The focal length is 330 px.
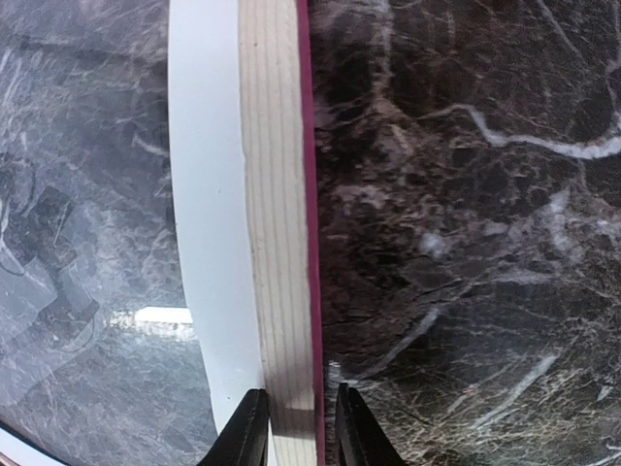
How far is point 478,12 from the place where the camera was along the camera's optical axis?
72 mm

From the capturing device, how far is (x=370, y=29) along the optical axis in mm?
79

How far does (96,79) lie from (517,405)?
0.648 feet

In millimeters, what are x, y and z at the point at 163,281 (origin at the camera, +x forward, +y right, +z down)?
(108, -48, 16)

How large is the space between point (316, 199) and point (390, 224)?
22 millimetres

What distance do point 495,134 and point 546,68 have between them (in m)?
0.029

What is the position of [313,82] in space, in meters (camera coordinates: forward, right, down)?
(0.086, 0.003, -0.042)

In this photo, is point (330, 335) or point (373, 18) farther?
point (330, 335)

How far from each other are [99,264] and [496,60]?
0.498 ft

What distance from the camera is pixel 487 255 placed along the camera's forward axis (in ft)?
0.287

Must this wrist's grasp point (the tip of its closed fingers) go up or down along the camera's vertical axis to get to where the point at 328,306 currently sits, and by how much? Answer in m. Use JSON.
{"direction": "up", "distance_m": 0.030}

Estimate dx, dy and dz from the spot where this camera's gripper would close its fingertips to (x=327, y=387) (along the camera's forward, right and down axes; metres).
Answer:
(0.013, 0.009, 0.001)

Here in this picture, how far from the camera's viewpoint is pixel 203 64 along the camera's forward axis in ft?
0.289

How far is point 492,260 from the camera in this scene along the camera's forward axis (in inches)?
3.45

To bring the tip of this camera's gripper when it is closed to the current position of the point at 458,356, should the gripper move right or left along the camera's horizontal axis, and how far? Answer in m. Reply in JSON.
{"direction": "right", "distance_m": 0.051}

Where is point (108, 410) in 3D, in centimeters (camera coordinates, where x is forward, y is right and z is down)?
(13.4, -9.9, 9.0)

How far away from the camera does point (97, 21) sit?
0.297ft

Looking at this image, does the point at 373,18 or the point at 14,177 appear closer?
the point at 373,18

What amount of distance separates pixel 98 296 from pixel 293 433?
0.300 feet

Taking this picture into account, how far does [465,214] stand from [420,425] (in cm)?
7.9

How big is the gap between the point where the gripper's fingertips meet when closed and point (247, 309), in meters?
0.034

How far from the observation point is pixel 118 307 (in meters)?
0.115

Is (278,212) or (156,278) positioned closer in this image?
(278,212)

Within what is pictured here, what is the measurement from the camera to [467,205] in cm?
8.6

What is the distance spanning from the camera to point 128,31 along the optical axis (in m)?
0.090
